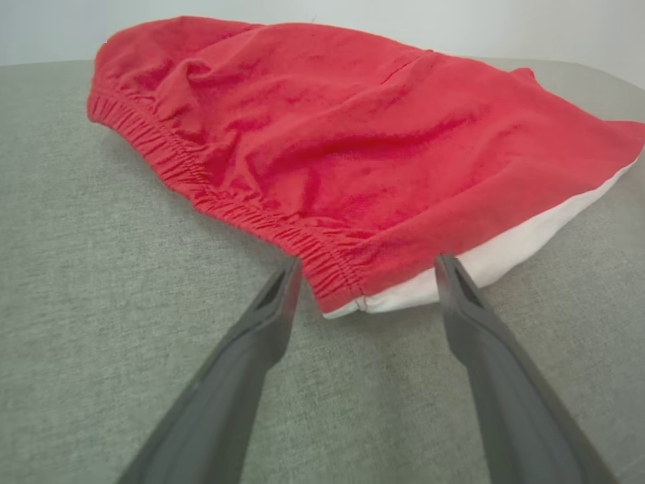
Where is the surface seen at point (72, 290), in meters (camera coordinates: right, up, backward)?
(-0.104, -0.021, -0.145)

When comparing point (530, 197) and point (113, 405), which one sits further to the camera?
point (530, 197)

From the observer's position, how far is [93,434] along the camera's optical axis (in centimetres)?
11.3

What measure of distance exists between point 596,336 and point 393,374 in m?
0.112

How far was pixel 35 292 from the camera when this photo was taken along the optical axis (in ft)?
0.472

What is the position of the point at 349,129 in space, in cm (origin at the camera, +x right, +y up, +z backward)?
(1.6, 6.4, -18.6)

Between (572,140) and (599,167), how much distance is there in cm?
2.8

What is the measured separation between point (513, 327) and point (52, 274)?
0.210 metres

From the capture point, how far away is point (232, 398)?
6.6cm

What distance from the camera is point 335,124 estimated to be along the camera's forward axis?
0.182 m

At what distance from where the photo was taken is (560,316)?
0.150 metres

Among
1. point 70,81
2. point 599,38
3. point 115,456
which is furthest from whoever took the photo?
point 599,38

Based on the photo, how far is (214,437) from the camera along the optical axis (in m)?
0.059

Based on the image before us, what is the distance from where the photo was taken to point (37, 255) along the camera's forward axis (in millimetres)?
155

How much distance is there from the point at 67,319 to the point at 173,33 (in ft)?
0.638

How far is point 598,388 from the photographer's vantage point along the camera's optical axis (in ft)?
0.428

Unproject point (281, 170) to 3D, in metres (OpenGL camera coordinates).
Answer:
(-0.021, 0.037, -0.175)

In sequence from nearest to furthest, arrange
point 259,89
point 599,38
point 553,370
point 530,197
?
point 553,370, point 530,197, point 259,89, point 599,38

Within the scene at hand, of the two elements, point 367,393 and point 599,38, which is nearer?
point 367,393

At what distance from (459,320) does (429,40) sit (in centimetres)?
66.4

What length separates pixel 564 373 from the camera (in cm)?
13.4

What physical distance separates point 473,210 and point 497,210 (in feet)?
0.055

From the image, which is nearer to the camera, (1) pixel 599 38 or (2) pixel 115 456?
(2) pixel 115 456
